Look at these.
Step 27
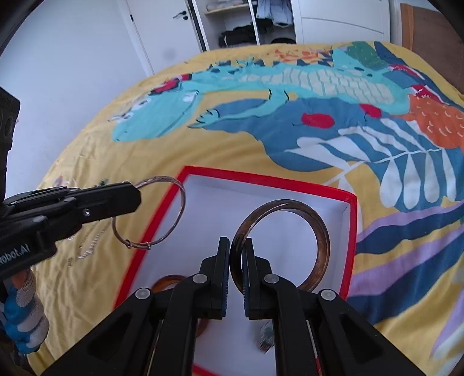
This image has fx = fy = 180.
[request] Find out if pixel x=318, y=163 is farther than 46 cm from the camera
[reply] nope
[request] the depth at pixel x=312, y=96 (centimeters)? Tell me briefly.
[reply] The camera is separated from pixel x=312, y=96 by 34 cm.
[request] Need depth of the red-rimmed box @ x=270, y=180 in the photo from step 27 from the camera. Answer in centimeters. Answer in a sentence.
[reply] From the lens, the red-rimmed box @ x=270, y=180 in the photo from step 27 is about 19 cm away.
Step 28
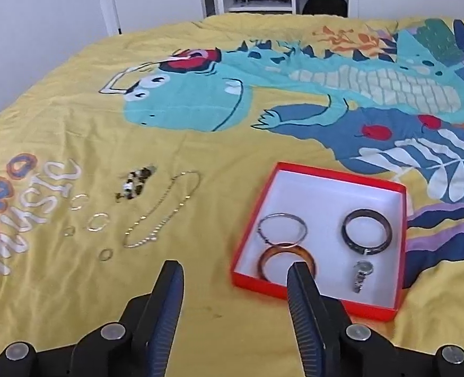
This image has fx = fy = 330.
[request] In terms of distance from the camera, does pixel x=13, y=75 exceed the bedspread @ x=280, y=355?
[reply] yep
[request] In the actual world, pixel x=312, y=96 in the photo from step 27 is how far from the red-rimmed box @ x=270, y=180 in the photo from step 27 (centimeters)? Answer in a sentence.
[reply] A string stretched from pixel x=312, y=96 in the photo from step 27 to the red-rimmed box @ x=270, y=180 in the photo from step 27 would measure 28 cm.
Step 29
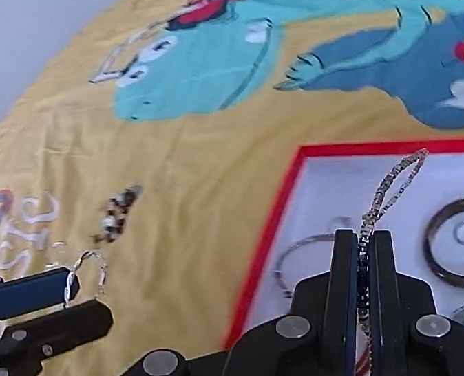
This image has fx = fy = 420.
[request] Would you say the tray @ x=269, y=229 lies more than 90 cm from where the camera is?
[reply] nope
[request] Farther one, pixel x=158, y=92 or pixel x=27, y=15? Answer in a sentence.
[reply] Of the pair pixel x=158, y=92 and pixel x=27, y=15, the one farther out is pixel x=27, y=15.
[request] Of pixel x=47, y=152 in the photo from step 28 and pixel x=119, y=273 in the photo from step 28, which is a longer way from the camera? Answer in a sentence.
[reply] Of pixel x=47, y=152 in the photo from step 28 and pixel x=119, y=273 in the photo from step 28, the one sitting further away is pixel x=47, y=152 in the photo from step 28.
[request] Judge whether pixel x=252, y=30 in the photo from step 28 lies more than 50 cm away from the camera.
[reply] yep
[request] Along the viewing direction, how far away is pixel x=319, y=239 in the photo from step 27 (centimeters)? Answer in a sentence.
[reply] Relative to the camera, pixel x=319, y=239 in the photo from step 27 sits at a depth of 12 cm.
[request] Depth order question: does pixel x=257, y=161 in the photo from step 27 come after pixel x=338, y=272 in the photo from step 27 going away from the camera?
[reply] yep
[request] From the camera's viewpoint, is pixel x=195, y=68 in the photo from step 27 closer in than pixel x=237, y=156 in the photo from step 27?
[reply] nope
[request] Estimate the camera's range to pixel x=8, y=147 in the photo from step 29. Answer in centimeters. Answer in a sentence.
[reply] The depth of pixel x=8, y=147 in the photo from step 29 is 85 cm.
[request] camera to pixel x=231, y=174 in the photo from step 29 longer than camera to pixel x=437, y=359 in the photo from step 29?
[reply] yep
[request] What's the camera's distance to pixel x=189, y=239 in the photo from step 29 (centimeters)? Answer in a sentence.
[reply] The distance between the camera and pixel x=189, y=239 in the photo from step 29 comes out to 42 cm.
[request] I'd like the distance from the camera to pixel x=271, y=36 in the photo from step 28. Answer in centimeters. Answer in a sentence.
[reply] The distance from the camera to pixel x=271, y=36 in the photo from step 28 is 101 cm.
